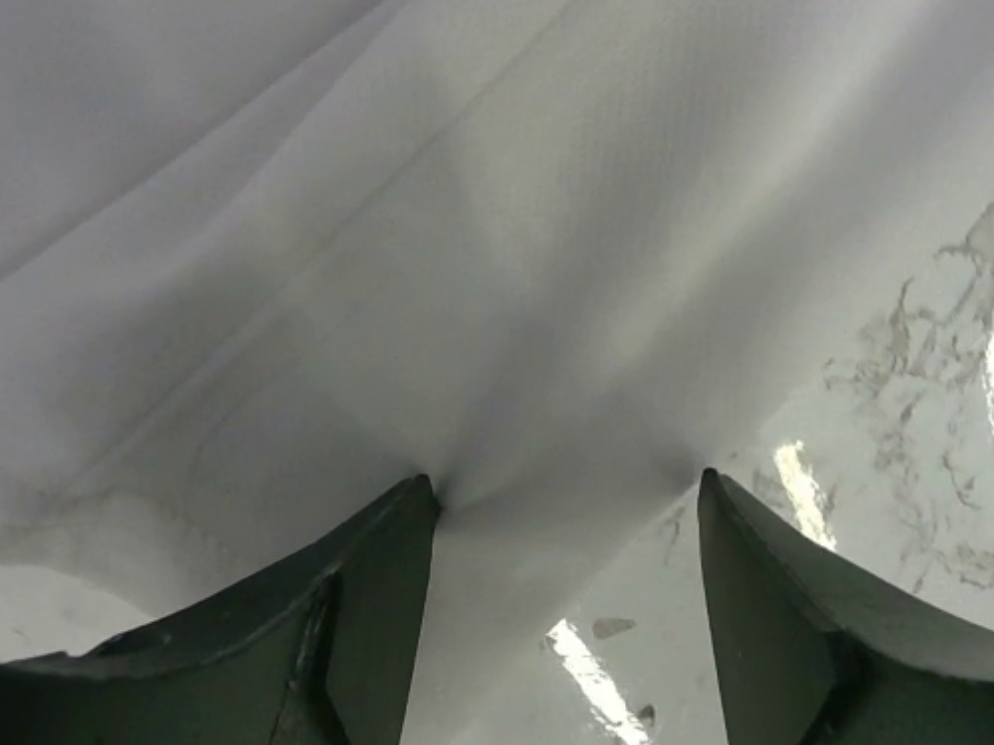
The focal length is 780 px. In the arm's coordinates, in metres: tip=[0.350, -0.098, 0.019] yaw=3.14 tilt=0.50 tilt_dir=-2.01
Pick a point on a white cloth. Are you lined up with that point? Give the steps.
White cloth: at (311, 210)
Where the gripper would land: (551, 473)
Error right in the image: about -0.038 m
Error up in the image: about 0.054 m
Image right, in the arm's axes = (cos(yaw), sin(yaw)) = (cos(3.14), sin(3.14)) = (-1.000, 0.002)
Image up, in the arm's axes = (-sin(yaw), cos(yaw)) = (-0.002, -1.000)
Move = error right * image right + error up * image up = -0.038 * (-1.000, 0.002) + 0.054 * (-0.002, -1.000) = (0.038, -0.054) m
New position = tip + move = (0.350, -0.098) + (0.038, -0.054) = (0.388, -0.152) m
Distance to move = sqrt(0.038^2 + (-0.054)^2) = 0.066 m
Lined up (within 0.02 m)? 0.066 >= 0.02, so no
